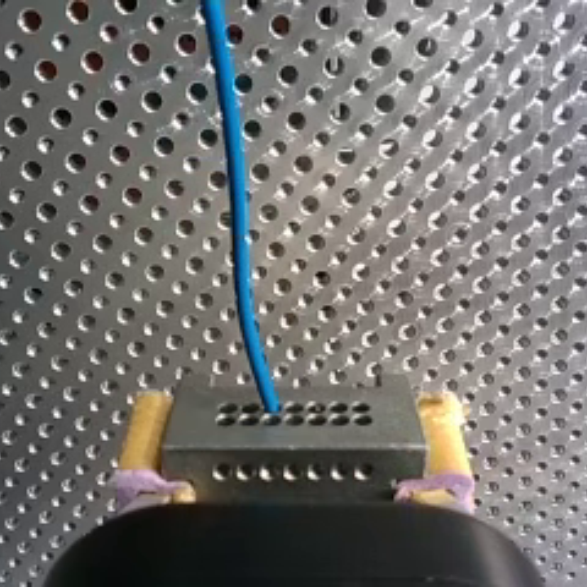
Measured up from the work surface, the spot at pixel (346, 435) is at 0.238 m.
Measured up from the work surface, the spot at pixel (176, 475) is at 0.238 m.
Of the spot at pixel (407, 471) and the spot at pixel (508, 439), the spot at pixel (407, 471) is higher.
